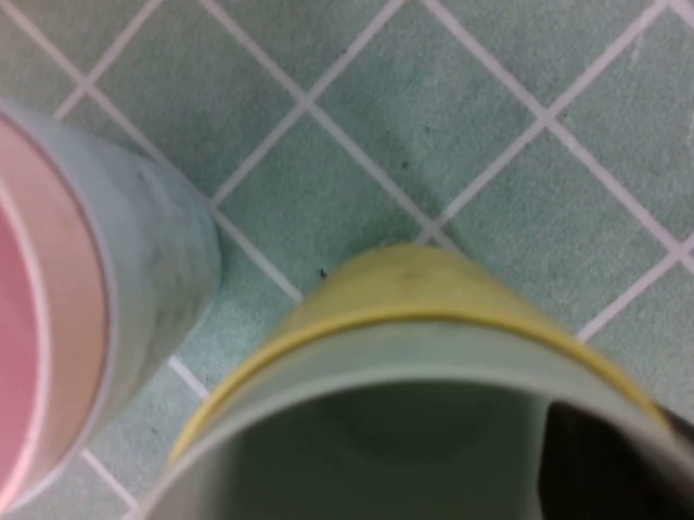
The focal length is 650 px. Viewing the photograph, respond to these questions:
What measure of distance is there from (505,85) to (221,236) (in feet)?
0.272

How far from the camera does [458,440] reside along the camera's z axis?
0.160 metres

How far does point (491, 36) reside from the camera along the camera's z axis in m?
0.161

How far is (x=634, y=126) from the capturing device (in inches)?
6.29

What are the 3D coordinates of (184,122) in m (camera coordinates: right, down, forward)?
(-0.041, -0.039, 0.175)

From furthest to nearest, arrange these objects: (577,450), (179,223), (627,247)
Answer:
(627,247) > (179,223) > (577,450)

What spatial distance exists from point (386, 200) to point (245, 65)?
5.1 cm

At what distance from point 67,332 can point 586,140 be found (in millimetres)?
127

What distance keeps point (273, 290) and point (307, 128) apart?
0.044 meters

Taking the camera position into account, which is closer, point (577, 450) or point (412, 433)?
point (577, 450)

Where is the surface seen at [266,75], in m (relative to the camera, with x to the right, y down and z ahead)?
(-0.019, -0.050, 0.171)

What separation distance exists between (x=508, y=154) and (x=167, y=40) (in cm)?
9.3

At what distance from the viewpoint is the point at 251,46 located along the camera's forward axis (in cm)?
17.1

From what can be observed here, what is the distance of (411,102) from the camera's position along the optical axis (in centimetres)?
16.6

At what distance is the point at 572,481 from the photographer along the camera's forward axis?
0.091 m

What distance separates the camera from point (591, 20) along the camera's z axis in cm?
15.8

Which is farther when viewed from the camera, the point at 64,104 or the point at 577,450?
the point at 64,104

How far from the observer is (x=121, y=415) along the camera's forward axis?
18.9 centimetres

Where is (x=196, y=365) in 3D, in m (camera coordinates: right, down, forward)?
(-0.040, 0.027, 0.184)

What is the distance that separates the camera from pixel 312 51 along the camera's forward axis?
0.551 feet

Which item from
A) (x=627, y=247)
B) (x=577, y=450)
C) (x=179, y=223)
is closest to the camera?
(x=577, y=450)

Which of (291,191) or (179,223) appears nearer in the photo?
(179,223)

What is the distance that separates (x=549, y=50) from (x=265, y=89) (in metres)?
0.071
